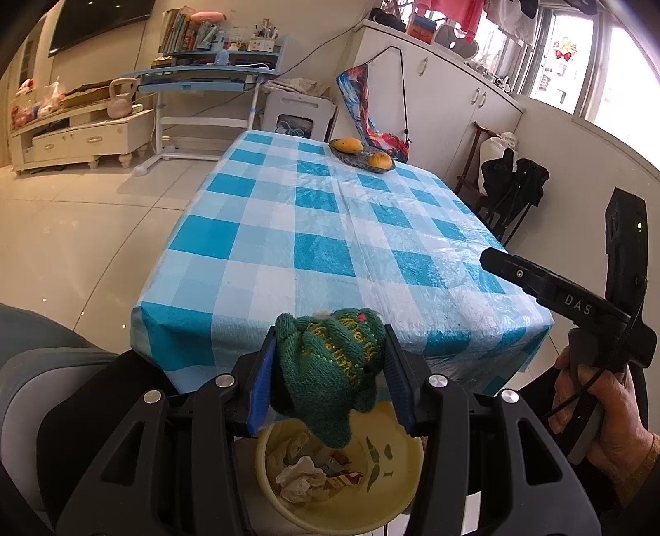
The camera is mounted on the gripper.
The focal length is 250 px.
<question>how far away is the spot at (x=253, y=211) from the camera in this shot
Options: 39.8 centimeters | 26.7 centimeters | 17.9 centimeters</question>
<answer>26.7 centimeters</answer>
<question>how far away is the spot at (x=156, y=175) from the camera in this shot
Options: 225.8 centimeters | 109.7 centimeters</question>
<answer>109.7 centimeters</answer>
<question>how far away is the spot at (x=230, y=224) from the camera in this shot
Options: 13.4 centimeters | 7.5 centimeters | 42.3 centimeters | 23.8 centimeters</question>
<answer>23.8 centimeters</answer>
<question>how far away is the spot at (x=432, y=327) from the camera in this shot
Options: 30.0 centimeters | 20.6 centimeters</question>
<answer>20.6 centimeters</answer>
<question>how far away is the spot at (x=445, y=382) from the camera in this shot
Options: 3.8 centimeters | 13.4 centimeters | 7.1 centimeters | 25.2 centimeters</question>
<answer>7.1 centimeters</answer>
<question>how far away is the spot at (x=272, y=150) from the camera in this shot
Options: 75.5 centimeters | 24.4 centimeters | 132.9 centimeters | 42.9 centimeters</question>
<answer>42.9 centimeters</answer>
